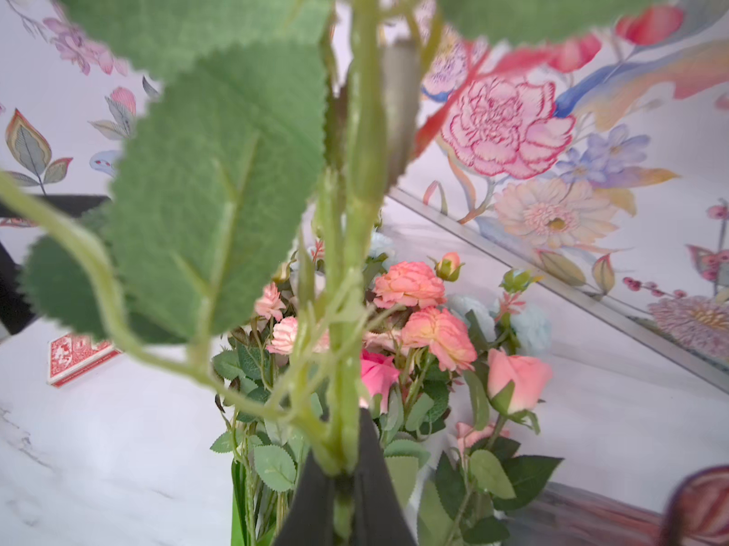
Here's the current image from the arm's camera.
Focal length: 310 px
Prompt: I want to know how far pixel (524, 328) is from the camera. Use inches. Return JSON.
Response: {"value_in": 13.8}

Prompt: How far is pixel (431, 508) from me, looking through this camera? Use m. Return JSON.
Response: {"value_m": 0.304}

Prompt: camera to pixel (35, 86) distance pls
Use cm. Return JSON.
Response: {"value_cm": 35.5}

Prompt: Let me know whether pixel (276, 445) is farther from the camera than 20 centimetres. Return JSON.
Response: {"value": true}

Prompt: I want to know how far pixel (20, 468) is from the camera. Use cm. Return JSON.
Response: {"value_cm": 33.2}

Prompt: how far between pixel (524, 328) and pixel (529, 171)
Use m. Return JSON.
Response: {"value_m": 0.186}

